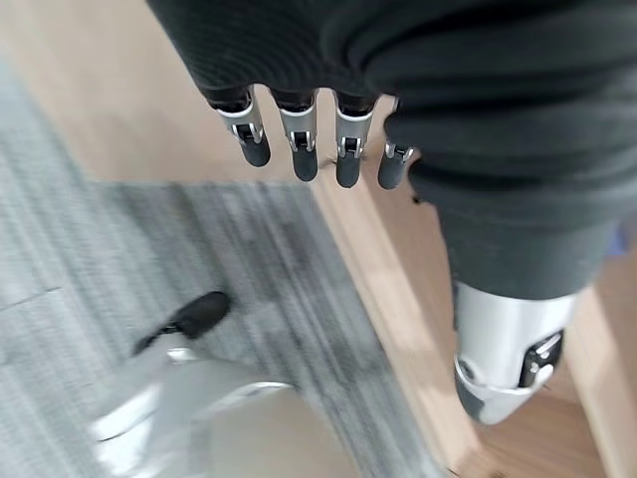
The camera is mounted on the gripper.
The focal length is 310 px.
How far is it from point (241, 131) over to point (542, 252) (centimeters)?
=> 12.1 cm
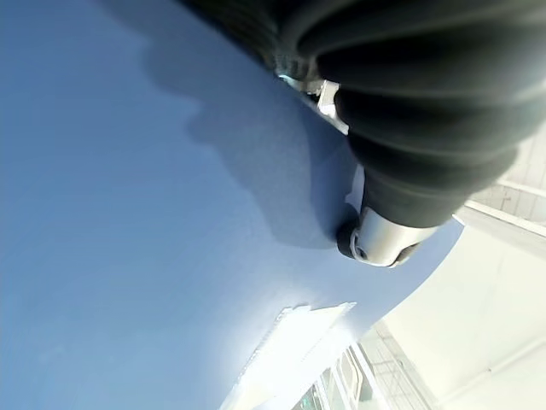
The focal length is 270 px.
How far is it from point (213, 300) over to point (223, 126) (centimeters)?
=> 8.0 cm
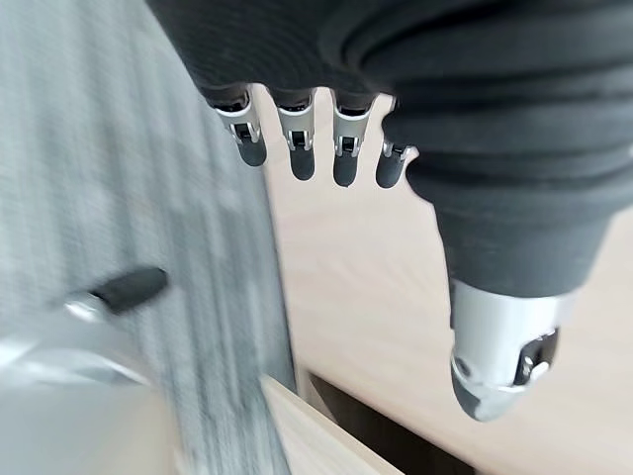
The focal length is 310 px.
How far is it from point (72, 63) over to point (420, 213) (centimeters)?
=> 61.5 cm
